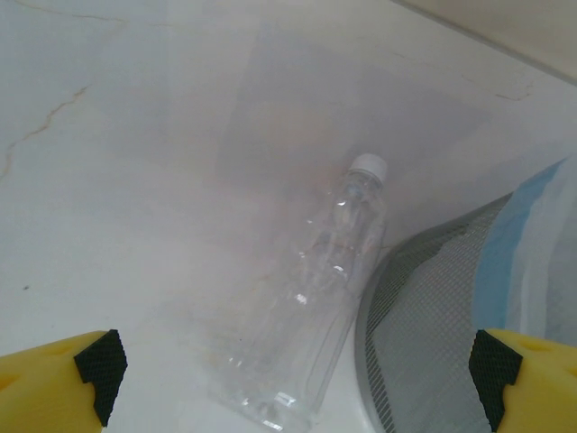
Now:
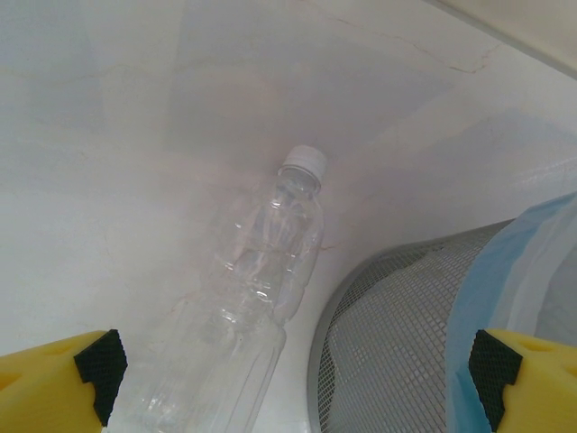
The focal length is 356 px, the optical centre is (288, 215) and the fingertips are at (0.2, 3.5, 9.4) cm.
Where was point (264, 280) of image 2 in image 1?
[336, 264]
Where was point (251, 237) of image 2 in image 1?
[323, 229]
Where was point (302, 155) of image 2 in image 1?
[366, 161]
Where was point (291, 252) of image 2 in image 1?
[359, 240]
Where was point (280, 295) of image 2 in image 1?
[352, 275]
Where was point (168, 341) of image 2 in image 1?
[250, 314]
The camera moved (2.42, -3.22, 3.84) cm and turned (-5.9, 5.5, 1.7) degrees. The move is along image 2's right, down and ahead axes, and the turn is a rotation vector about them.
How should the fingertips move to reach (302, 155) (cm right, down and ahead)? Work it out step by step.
In image 1: (366, 161)
Lens distortion: small
Corrected for the turn = (366, 161) rotated by (5.9, -5.5, -1.7) degrees = (330, 122)
Disparity in y = 122 - 155 = -33 px
Pixels from centre = 122 - 215 = -93 px
Depth = (focal length * move down - pixels from centre * move ahead) / disparity = (356 * (-3.22) - (-93) * 3.84) / (-33) = (-1146.32 - (-357.12)) / (-33) = -789.2 / (-33) = 23.9 cm
Right of the camera = (x - centre x) * depth / focal length = (302 - 288) * 23.9 / 356 = 0.9 cm
Down from the camera = (y - centre y) * depth / focal length = (155 - 215) * 23.9 / 356 = -4.0 cm
Offset = (right, down, depth) - fingertips = (0.9, -4.0, 23.9) - (0.2, 3.5, 9.4) = (0.7, -7.5, 14.5) cm
Would closing now pinch that exact spot? no
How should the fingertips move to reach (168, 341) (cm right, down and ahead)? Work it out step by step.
In image 1: (250, 314)
Lens distortion: small
Corrected for the turn = (250, 314) rotated by (5.9, -5.5, -1.7) degrees = (219, 278)
Disparity in y = 278 - 341 = -63 px
Pixels from centre = 278 - 215 = 63 px
Depth = (focal length * move down - pixels from centre * move ahead) / disparity = (356 * (-3.22) - 63 * 3.84) / (-63) = (-1146.32 - 241.92) / (-63) = -1388.24 / (-63) = 22.0 cm
Right of the camera ≈ -7.6 cm
Down from the camera ≈ 7.8 cm
Offset = (right, down, depth) - fingertips = (-7.6, 7.8, 22.0) - (0.2, 3.5, 9.4) = (-7.8, 4.3, 12.6) cm
Would closing now pinch that exact spot? no
